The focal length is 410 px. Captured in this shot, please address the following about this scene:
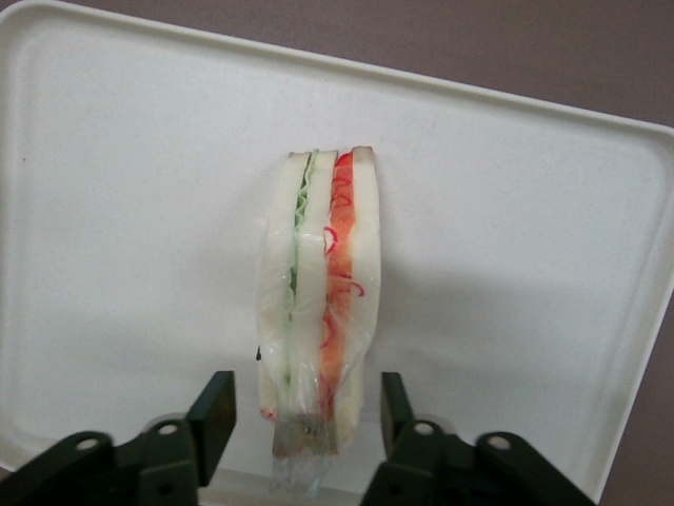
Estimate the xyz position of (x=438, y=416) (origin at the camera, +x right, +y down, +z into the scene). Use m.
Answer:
(0.061, 0.097, 0.250)

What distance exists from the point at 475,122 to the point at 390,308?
0.11 m

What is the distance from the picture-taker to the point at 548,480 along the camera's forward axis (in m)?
0.09

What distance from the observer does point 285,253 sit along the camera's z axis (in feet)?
0.55

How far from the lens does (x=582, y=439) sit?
252mm

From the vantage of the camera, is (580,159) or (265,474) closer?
(580,159)

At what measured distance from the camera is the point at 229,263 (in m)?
0.23

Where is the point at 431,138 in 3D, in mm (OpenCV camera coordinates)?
(50, -65, 222)

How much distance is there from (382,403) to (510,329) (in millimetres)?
129

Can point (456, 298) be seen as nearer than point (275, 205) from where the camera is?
No

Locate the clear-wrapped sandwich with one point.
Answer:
[321,295]

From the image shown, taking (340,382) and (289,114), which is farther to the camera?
(289,114)

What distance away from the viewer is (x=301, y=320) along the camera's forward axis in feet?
0.54

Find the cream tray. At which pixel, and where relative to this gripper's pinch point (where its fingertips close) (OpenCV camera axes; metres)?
[126, 211], offset (-0.109, -0.079, 0.067)

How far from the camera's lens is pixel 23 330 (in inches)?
9.56

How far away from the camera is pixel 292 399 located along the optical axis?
0.16 metres

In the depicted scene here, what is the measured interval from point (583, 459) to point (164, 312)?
0.897 feet

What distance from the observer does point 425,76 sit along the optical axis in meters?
0.21

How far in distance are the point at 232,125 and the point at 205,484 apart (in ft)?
0.57
